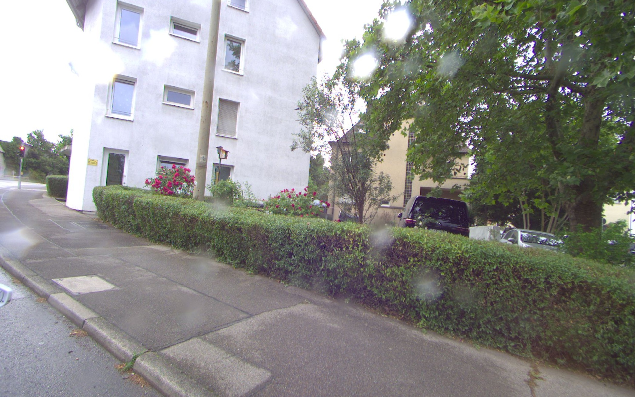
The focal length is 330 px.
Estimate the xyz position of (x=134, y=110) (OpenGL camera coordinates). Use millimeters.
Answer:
(-7287, 3663, -12854)

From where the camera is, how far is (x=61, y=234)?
7.62m

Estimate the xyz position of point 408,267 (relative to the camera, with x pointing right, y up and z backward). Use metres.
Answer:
(1.09, -0.70, -3.94)

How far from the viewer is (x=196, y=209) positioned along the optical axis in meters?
6.90

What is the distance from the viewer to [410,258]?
406 centimetres

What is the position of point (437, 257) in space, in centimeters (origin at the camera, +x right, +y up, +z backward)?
(137, -56, -377)

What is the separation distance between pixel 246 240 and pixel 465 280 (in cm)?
352

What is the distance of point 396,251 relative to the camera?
420 cm

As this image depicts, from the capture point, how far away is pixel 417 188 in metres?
26.0

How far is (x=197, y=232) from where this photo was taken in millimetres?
6607

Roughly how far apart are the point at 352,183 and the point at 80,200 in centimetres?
1125

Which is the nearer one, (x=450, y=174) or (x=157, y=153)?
(x=450, y=174)

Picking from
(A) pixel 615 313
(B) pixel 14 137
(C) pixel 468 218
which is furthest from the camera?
(B) pixel 14 137

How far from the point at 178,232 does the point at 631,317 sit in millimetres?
7207

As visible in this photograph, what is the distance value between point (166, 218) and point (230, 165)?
7.17 metres

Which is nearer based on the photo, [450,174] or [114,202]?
[450,174]

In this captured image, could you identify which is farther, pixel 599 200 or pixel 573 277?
pixel 599 200

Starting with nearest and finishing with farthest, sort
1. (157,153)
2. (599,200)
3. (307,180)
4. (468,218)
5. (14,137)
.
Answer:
(599,200) < (468,218) < (157,153) < (307,180) < (14,137)

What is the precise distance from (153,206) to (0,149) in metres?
67.1

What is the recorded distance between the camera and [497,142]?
20.3 feet

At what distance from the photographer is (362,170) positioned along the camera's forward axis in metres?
6.93

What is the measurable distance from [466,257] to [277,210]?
4792 mm

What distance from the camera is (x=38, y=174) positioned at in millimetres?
61593
